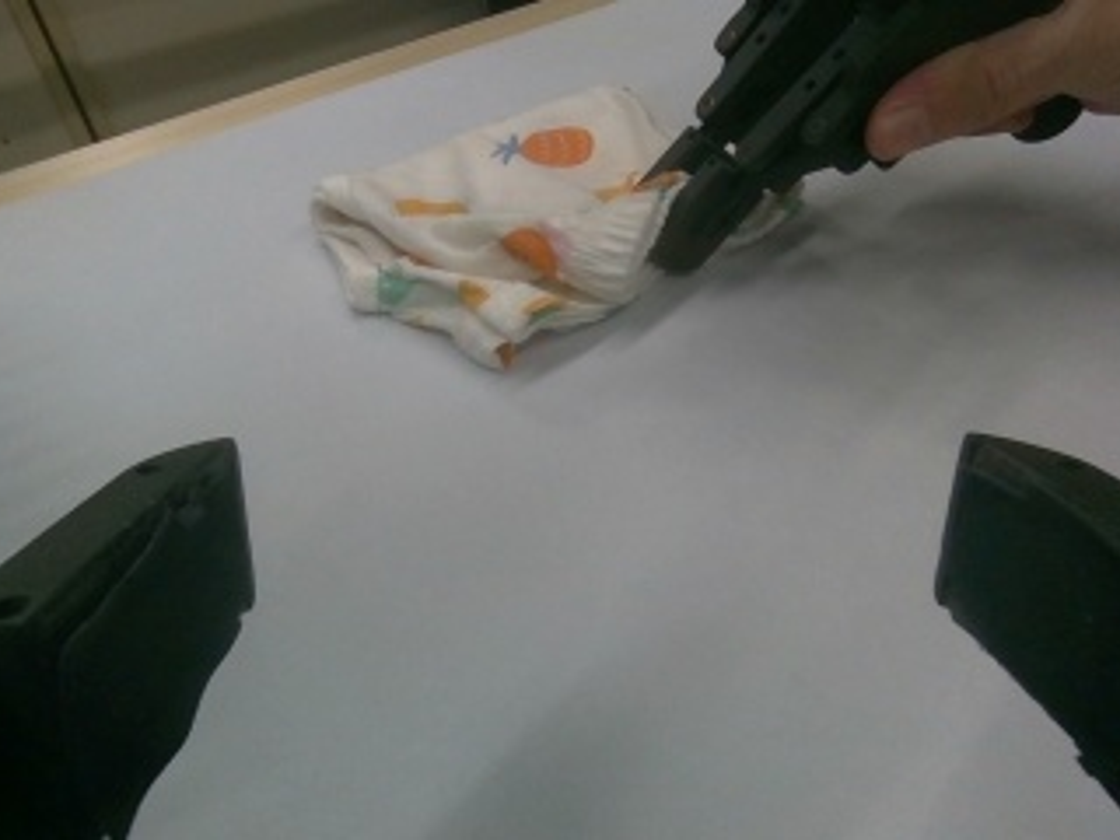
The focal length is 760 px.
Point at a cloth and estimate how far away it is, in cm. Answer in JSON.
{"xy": [488, 236], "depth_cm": 23.9}
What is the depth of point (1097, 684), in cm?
7.2
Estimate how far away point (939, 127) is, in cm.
21.3
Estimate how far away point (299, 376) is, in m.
0.237
